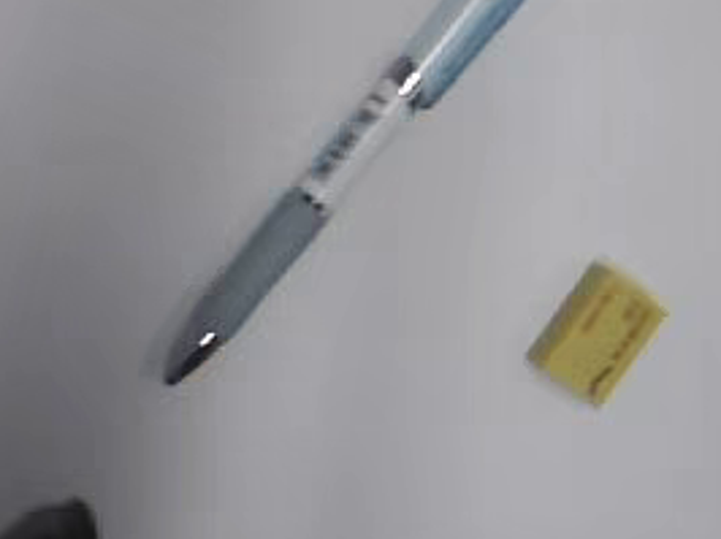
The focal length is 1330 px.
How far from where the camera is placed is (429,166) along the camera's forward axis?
0.330m

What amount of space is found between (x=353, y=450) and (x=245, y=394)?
33 mm

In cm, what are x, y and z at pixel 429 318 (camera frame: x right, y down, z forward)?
(1.8, 1.2, 34.0)

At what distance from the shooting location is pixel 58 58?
30.0 centimetres

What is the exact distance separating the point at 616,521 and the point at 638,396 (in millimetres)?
36

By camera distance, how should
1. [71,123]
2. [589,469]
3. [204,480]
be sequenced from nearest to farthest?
1. [71,123]
2. [204,480]
3. [589,469]

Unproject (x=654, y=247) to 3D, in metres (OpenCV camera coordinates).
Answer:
(0.078, -0.006, 0.353)

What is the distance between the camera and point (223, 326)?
1.040ft

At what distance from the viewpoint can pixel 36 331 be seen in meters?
0.313

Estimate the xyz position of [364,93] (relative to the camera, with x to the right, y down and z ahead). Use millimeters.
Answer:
(1, -43, 321)

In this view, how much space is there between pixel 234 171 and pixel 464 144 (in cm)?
5.8

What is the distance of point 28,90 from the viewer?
0.986ft

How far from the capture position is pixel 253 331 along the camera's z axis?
328mm

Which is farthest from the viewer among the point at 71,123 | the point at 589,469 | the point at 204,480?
the point at 589,469

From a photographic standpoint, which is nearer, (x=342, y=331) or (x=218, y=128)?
(x=218, y=128)

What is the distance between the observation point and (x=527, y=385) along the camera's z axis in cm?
35.2

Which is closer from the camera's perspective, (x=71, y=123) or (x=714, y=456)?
(x=71, y=123)

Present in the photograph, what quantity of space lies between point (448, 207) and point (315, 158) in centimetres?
3.7

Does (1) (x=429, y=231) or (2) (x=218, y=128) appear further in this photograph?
(1) (x=429, y=231)

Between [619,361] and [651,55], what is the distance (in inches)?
3.13

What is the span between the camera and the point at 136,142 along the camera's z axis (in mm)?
309

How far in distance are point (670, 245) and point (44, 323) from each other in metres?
0.163

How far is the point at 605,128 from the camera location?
34.1 centimetres
